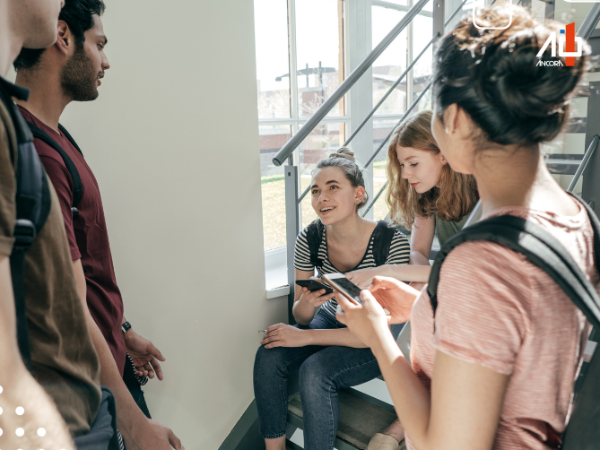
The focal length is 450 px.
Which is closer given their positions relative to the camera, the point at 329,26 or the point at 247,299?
the point at 247,299

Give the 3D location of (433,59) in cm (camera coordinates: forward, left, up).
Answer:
(70, -21, 26)

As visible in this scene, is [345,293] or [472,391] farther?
[345,293]

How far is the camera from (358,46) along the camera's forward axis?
2.46m

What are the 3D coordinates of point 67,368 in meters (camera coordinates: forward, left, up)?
(0.53, 0.28, -0.17)

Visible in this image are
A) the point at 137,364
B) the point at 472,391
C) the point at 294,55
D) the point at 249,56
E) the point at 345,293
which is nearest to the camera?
the point at 472,391

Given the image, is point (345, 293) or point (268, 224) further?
point (268, 224)

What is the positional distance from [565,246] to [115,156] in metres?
1.30

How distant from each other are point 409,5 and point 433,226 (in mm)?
1609

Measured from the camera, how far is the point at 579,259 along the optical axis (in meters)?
0.62

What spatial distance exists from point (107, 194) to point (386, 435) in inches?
49.3

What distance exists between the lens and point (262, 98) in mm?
2118

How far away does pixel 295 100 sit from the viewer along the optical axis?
224cm

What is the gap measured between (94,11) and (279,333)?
1237mm

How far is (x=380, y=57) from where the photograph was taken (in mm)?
2624

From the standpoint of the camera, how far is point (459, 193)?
174 cm

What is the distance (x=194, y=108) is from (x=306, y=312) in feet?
2.91

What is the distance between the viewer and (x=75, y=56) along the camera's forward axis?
98 centimetres

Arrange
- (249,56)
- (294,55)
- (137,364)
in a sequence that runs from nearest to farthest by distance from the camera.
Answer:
(137,364) → (249,56) → (294,55)

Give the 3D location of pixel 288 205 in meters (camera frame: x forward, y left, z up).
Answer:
(1.83, 0.05, 0.08)

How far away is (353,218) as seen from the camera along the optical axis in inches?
71.9

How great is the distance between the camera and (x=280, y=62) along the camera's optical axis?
7.11 feet

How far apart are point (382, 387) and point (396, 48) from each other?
1938mm
